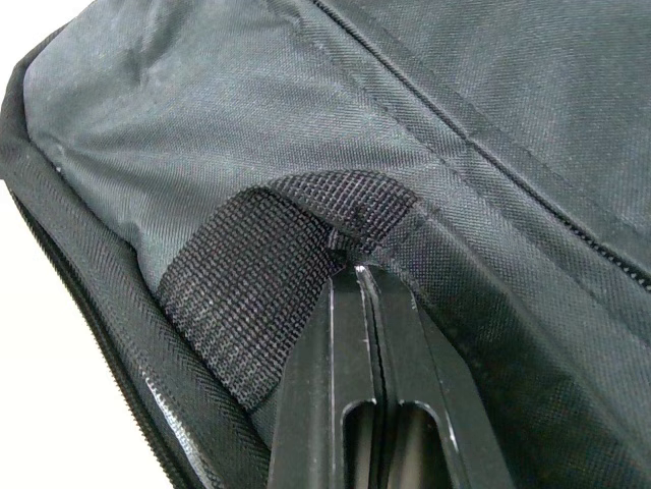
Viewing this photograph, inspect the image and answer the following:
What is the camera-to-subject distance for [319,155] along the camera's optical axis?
105 millimetres

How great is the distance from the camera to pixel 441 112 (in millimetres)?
100

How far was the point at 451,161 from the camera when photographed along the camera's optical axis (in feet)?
0.314

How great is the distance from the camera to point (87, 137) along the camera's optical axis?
0.445 feet

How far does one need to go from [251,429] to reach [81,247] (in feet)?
0.235

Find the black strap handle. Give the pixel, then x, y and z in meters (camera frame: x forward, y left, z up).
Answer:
[254,284], at (0.096, 0.017, -0.010)

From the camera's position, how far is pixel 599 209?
0.085 meters

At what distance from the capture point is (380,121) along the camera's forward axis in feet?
0.339

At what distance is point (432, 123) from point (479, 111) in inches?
0.47

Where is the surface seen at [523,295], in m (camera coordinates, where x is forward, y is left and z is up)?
(0.081, -0.041, -0.011)

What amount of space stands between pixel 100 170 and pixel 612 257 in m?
0.143

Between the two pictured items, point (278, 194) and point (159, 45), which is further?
point (159, 45)

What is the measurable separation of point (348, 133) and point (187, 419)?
7.7 cm

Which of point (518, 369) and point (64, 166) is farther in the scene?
point (64, 166)

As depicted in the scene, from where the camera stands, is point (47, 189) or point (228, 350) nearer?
point (228, 350)

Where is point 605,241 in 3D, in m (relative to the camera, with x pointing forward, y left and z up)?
(0.080, -0.058, 0.000)

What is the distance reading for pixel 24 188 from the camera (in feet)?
0.436

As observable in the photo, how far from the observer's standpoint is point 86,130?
137mm
